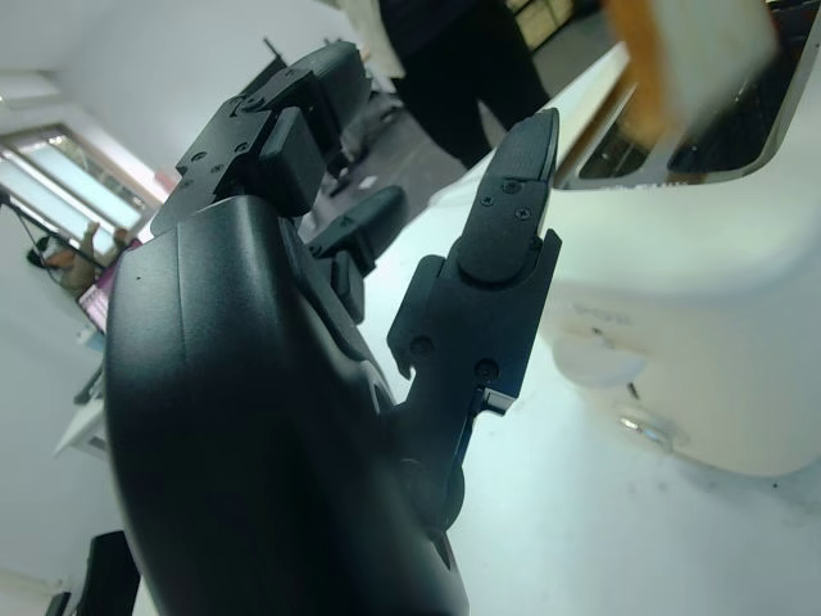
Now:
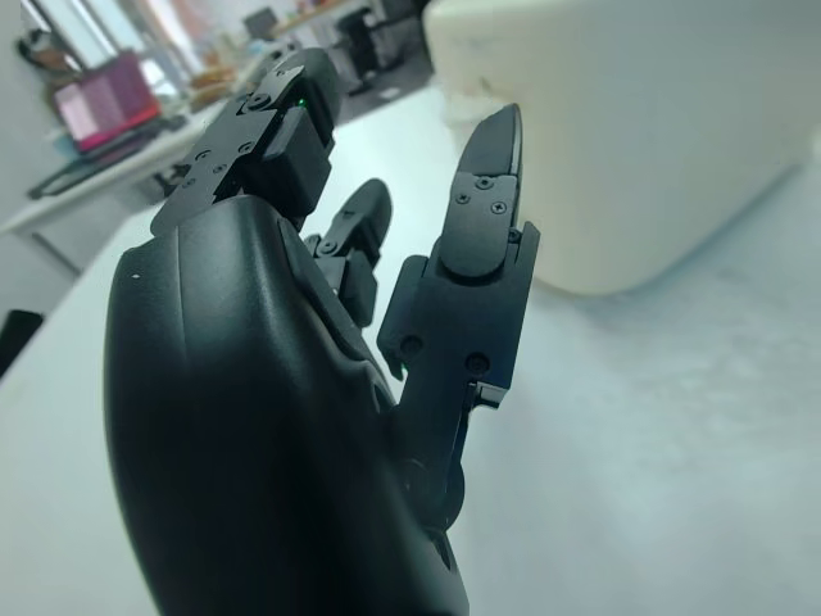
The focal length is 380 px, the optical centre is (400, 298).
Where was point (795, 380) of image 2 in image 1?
out of view
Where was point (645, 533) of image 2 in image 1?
out of view
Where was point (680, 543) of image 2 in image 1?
out of view
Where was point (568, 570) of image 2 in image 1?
out of view
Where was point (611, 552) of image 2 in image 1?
out of view
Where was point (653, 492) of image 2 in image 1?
out of view
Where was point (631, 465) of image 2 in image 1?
out of view
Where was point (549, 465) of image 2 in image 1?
out of view
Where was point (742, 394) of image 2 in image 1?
out of view
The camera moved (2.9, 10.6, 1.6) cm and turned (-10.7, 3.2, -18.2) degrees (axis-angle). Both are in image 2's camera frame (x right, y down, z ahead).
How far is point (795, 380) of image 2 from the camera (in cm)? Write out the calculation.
Same point in image 1: out of view, so can't triangulate
Estimated depth ≈ 14.7 cm
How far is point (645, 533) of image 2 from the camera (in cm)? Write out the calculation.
Same point in image 1: out of view, so can't triangulate
Estimated depth ≈ 13.6 cm
